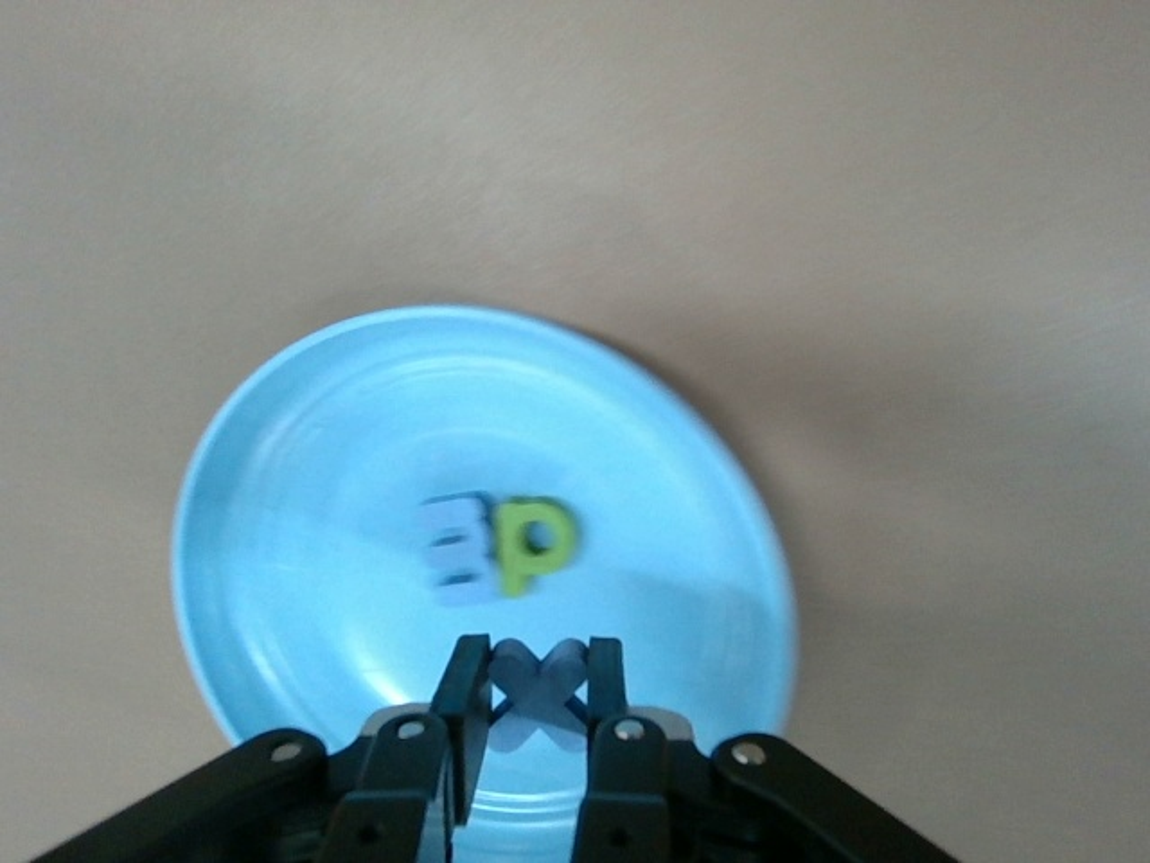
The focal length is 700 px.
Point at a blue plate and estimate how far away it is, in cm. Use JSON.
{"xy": [326, 610], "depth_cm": 24.4}
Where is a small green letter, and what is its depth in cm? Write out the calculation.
Position in the image: (536, 531)
Endpoints: (496, 547), (574, 547)
Apparent size = 574 - 496 = 78 px
Real size: about 2.4 cm
Depth = focal length * real size / apparent size = 700 * 2.4 / 78 = 21.5 cm
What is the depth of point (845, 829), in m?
0.092
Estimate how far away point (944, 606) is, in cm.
21.1
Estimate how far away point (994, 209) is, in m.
0.185
